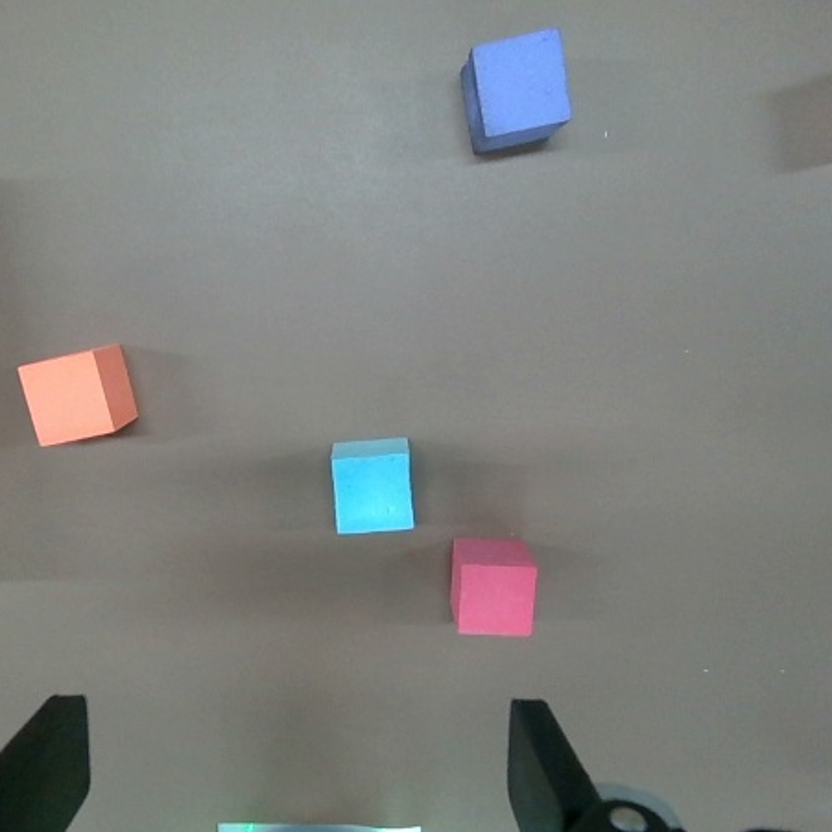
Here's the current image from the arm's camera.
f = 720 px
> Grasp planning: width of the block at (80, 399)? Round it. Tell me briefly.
About 8 centimeters across.
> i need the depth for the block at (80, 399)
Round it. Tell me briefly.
The camera is 53 centimeters from the block at (80, 399).
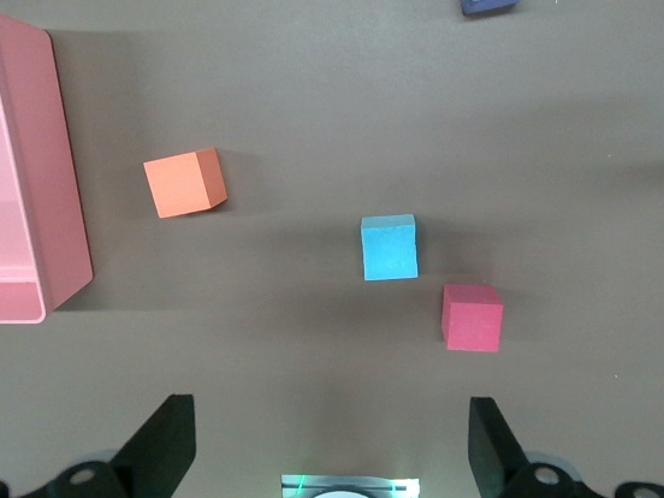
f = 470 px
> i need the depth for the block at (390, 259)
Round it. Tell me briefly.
The camera is 51 centimeters from the block at (390, 259).
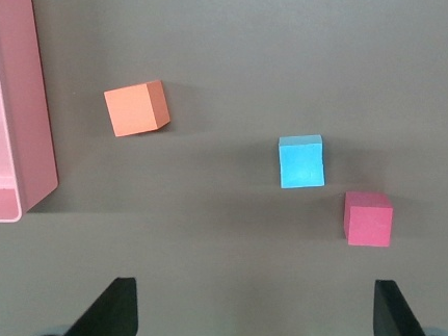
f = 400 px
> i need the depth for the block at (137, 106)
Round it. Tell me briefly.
The camera is 53 centimeters from the block at (137, 106).
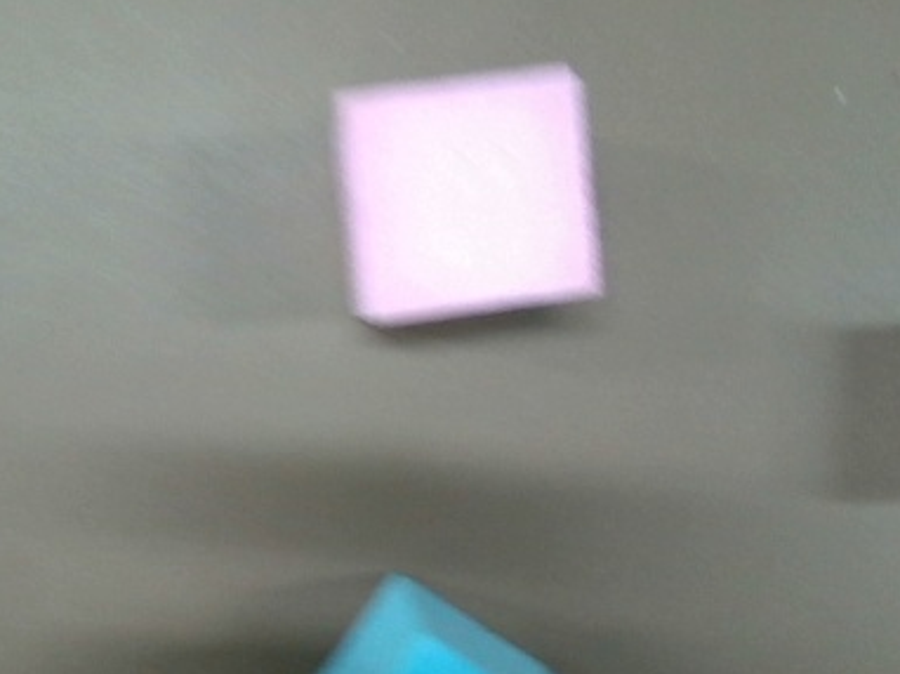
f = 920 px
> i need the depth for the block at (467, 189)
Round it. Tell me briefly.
The camera is 24 centimeters from the block at (467, 189).
